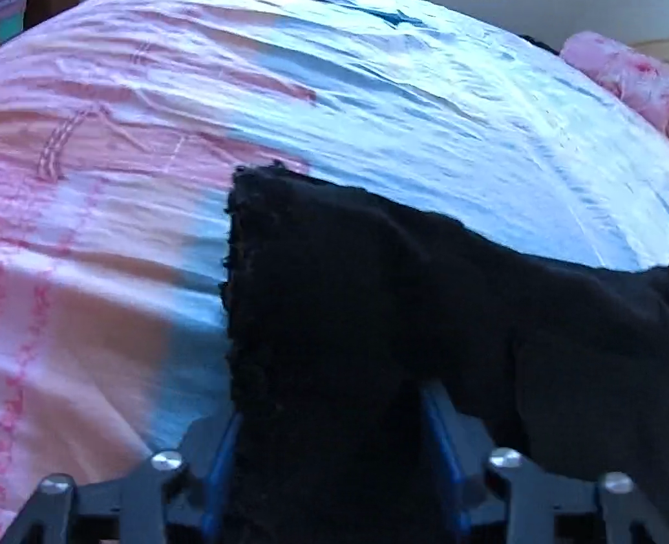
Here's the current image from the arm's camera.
camera-to-surface at (x=395, y=65) distance ... 384 mm.
camera-nearest of the surface at (x=663, y=326) and the surface at (x=421, y=282) ... The surface at (x=421, y=282).
depth diff the surface at (x=605, y=196) - the surface at (x=654, y=336) ... 168 mm.
Euclidean distance the surface at (x=663, y=326) to the surface at (x=605, y=196) ... 212 mm.
the surface at (x=437, y=371) depth (from camera) ... 108 mm.
Euclidean the surface at (x=654, y=336)–the surface at (x=437, y=371) ... 144 mm.
depth of the surface at (x=375, y=539) ... 92 mm.
Distance (the surface at (x=421, y=282), the surface at (x=375, y=539)) ... 74 mm.
